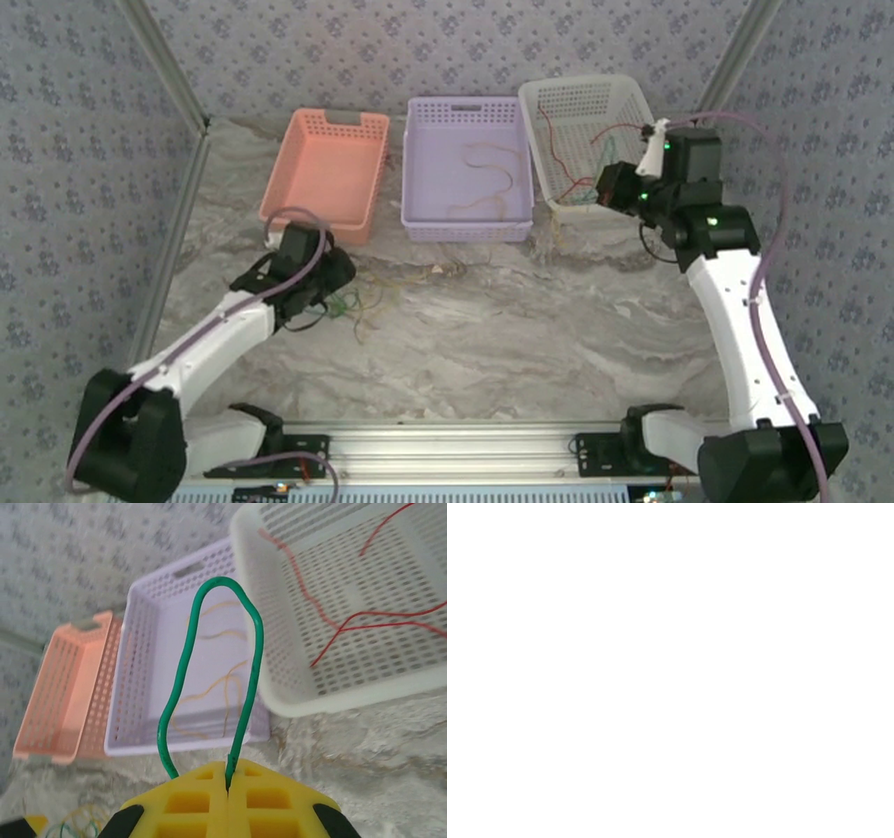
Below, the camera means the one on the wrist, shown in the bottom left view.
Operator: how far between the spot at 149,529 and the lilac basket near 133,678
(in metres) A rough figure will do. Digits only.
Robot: 0.28
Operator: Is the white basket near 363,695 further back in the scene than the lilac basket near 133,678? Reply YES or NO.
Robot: NO
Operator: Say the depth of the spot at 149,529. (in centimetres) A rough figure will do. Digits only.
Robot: 50
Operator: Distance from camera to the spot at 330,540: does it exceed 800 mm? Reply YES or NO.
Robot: NO
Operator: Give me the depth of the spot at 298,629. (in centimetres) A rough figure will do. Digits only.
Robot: 41
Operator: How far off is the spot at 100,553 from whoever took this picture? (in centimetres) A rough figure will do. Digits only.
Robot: 54
